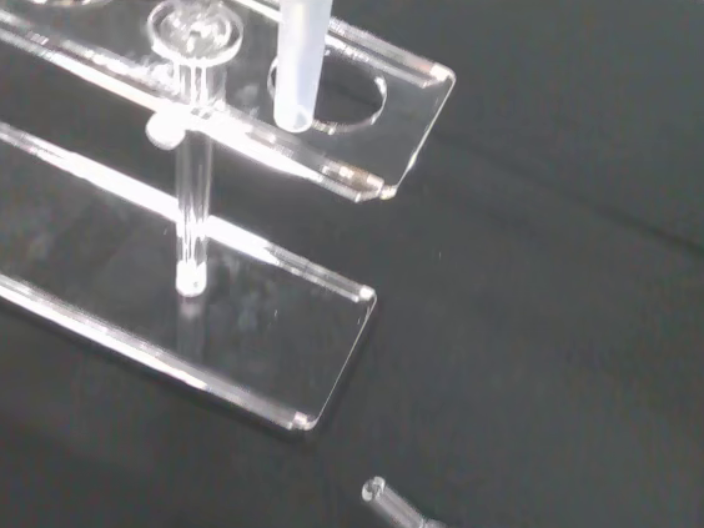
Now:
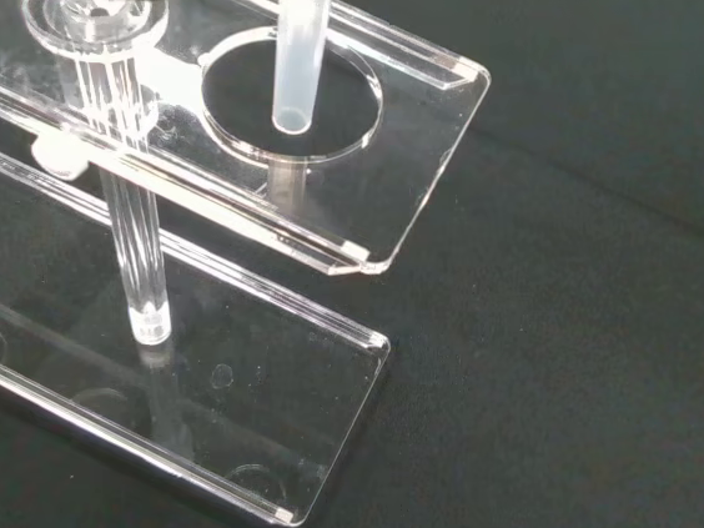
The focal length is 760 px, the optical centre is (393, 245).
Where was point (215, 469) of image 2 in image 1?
[243, 387]
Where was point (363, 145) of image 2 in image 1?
[372, 122]
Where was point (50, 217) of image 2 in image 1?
[102, 199]
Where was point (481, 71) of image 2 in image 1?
[449, 74]
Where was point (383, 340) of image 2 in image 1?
[371, 293]
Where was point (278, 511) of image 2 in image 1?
[295, 418]
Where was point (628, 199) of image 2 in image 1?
[562, 190]
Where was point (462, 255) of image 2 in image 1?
[431, 231]
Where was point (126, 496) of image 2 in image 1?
[177, 405]
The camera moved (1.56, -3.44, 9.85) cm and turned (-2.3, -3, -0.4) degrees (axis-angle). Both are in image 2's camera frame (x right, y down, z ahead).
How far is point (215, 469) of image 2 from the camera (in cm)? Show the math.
Same point in image 1: (243, 387)
Lens distortion: small
Without the rotation = (243, 387) rotated by (2.3, 3, 0.4) degrees = (284, 354)
Parallax in y = 354 - 469 = -115 px
Pixels from centre = 354 - 245 = 109 px
Depth = (focal length * move down - pixels from centre * move ahead) / parallax = (760 * (-3.44) - 109 * 9.85) / (-115) = (-2614.4 - 1073.65) / (-115) = -3688.05 / (-115) = 32.1 cm
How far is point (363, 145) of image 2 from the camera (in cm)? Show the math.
Same point in image 1: (372, 122)
Lens distortion: small
Without the rotation = (372, 122) rotated by (2.3, 3, 0.4) degrees = (413, 90)
Parallax in y = 90 - 145 = -55 px
Pixels from centre = 90 - 245 = -155 px
Depth = (focal length * move down - pixels from centre * move ahead) / parallax = (760 * (-3.44) - (-155) * 9.85) / (-55) = (-2614.4 - (-1526.75)) / (-55) = -1087.65 / (-55) = 19.8 cm
